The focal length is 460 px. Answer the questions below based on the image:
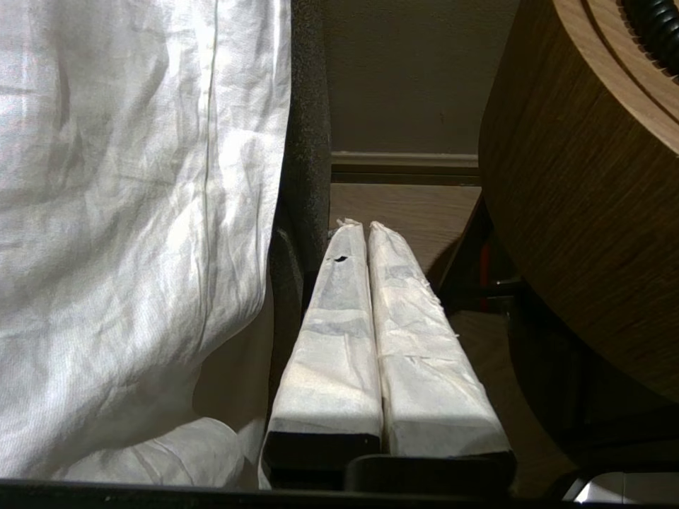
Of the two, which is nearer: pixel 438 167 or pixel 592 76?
pixel 592 76

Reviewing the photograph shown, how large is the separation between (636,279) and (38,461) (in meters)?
0.271

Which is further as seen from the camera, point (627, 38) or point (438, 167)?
point (438, 167)

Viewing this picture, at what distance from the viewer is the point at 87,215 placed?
16.1 cm

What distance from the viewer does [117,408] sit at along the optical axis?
0.157 metres

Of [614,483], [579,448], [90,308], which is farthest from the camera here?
[579,448]

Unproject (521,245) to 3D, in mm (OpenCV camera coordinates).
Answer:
(126, -6, 323)

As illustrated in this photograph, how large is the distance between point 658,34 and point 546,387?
0.644m

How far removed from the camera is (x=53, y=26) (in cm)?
15.2

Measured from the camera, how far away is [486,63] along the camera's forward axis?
643 millimetres

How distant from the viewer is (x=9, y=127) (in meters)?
0.138

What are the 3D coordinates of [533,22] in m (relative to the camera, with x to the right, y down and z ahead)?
(0.103, -0.124, 0.248)

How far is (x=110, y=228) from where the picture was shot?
170 millimetres

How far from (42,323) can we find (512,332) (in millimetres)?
743

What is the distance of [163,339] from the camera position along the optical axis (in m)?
0.172

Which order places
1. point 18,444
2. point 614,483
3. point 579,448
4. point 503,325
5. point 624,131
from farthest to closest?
point 503,325, point 579,448, point 614,483, point 624,131, point 18,444

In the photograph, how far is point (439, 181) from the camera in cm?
86.9

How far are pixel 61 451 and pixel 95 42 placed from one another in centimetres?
14.7

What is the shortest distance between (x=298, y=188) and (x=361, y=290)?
38.1 centimetres

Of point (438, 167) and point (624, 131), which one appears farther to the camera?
point (438, 167)

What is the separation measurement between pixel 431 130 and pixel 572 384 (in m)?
0.473

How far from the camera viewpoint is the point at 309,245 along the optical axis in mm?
615

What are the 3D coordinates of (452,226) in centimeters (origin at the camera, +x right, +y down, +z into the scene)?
(20.3, -5.1, 83.7)
